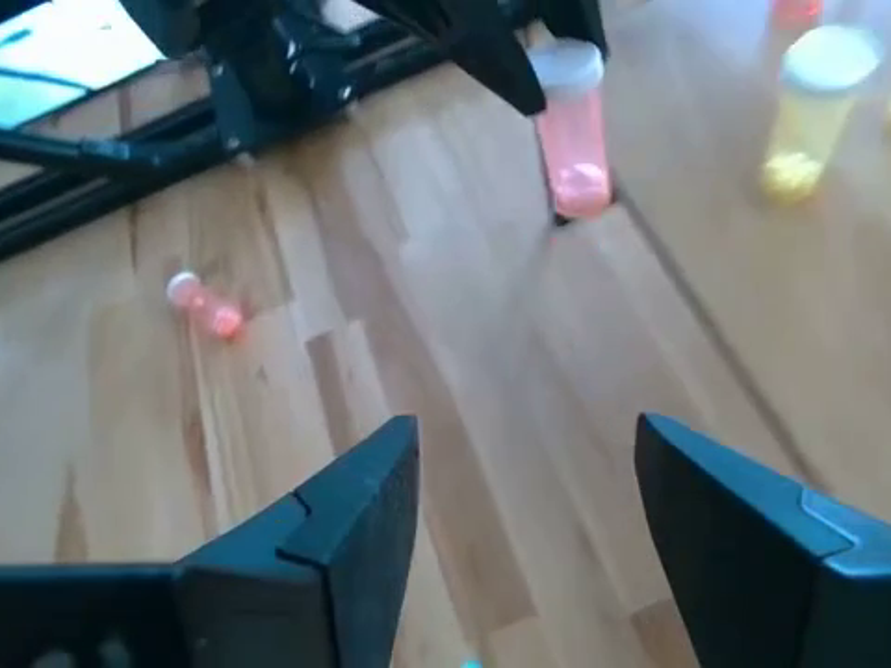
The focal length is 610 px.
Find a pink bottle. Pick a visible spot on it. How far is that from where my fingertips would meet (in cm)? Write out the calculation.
Where the fingertips would meet: pixel (540, 439), depth ≈ 10.9 cm
Pink bottle: pixel (574, 127), depth ≈ 22.0 cm
Ahead = object depth - fingertip depth = 22.0 - 10.9 = 11.1 cm
Right of the fingertips ≈ 2.3 cm
Down from the fingertips ≈ -9.5 cm
Straight-line distance = √(ahead² + right² + down²) = √(11.1² + 2.3² + (-9.5)²) = 14.8 cm
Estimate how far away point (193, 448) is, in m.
0.423
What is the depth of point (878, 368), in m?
0.211
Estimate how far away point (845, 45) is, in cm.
19.7
